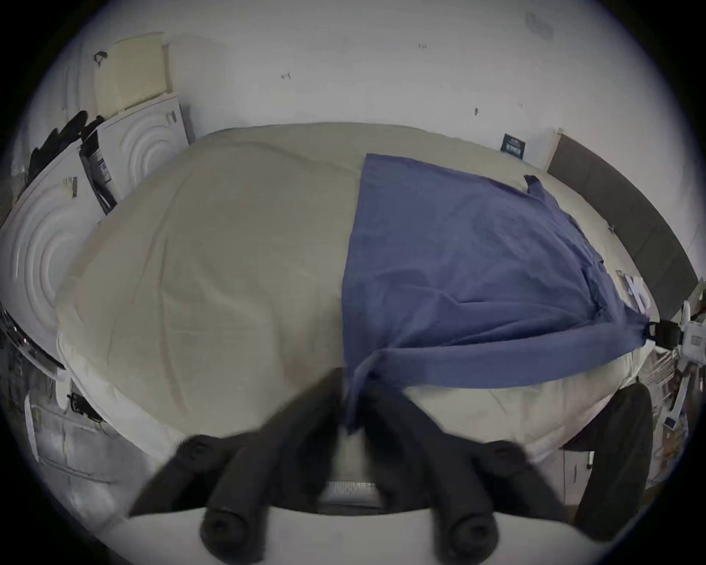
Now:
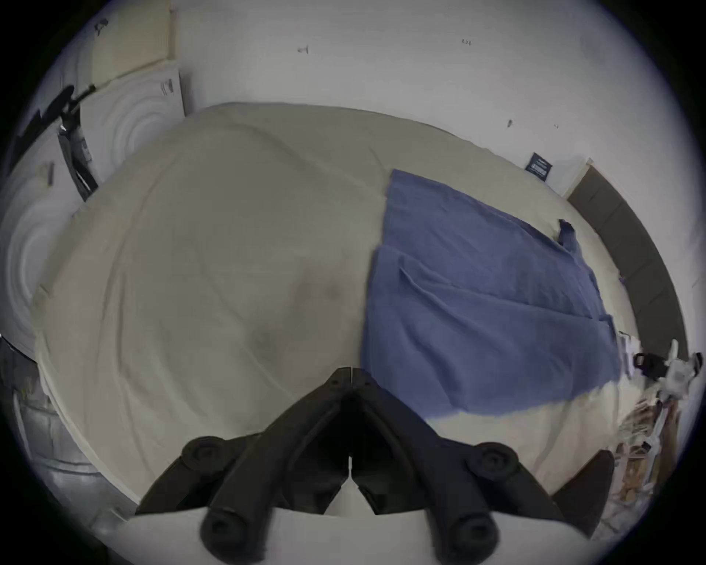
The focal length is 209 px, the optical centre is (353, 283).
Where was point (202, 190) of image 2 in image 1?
[223, 180]
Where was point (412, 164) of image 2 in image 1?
[384, 150]
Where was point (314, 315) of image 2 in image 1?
[316, 227]
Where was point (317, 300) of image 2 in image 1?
[317, 220]
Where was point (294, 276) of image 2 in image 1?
[300, 210]
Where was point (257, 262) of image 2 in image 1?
[273, 207]
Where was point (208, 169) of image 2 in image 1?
[224, 169]
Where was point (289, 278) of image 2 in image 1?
[297, 212]
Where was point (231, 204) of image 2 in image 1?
[249, 184]
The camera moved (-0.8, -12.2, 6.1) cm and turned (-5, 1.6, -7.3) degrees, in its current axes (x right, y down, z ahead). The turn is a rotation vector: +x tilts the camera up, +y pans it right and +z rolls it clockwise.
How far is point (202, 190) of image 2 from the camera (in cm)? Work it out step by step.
Match in image 1: (223, 180)
Lens distortion: too large to triangulate
Estimated depth ≈ 24.1 cm
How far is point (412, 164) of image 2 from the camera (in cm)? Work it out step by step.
Match in image 1: (384, 150)
Lens distortion: too large to triangulate
Estimated depth ≈ 37.2 cm
